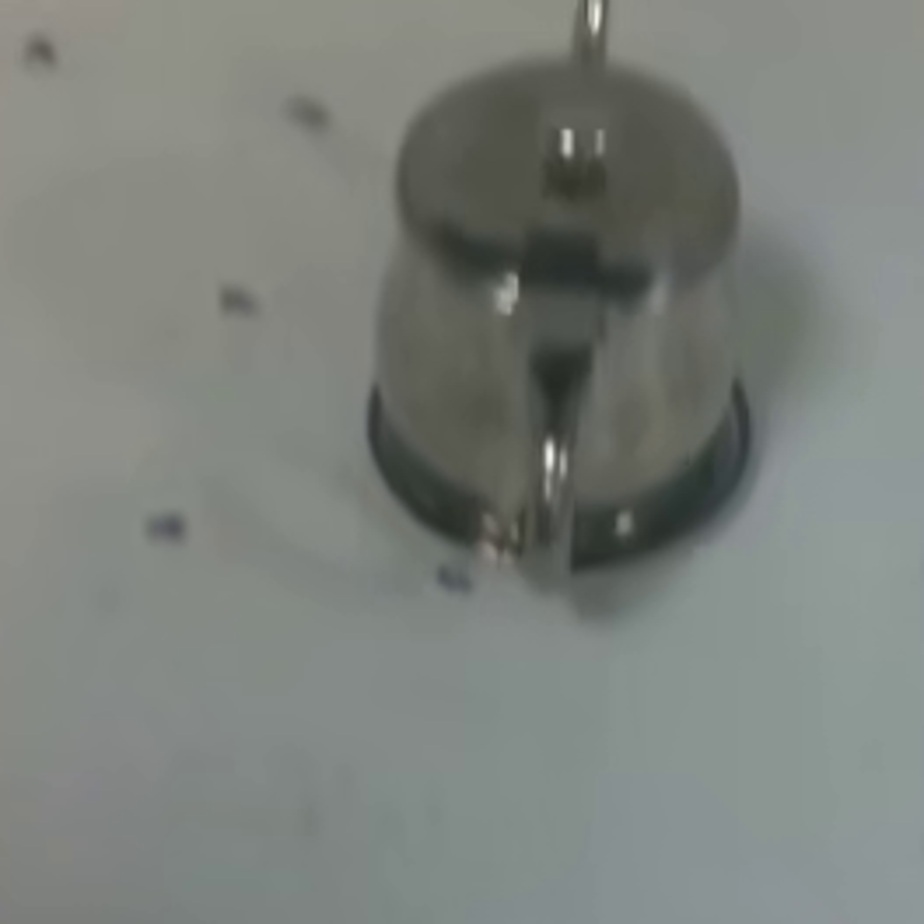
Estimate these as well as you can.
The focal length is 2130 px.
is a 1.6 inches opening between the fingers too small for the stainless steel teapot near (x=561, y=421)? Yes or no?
yes

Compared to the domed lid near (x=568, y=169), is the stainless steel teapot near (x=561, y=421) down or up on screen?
down

